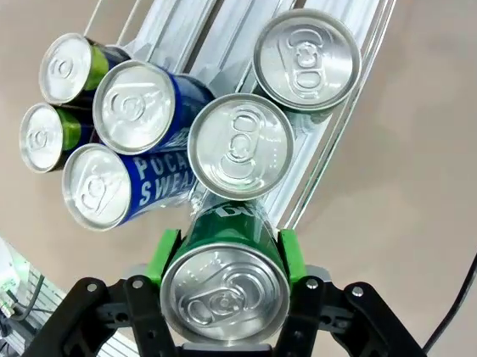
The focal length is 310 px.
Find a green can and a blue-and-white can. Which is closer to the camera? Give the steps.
Green can: at (224, 285), depth ~ 10.5 cm
Blue-and-white can: at (147, 107), depth ~ 15.9 cm
Comparison: 10.5 < 15.9
Closer: green can
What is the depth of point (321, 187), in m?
0.274
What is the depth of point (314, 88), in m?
0.139
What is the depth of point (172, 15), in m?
0.291
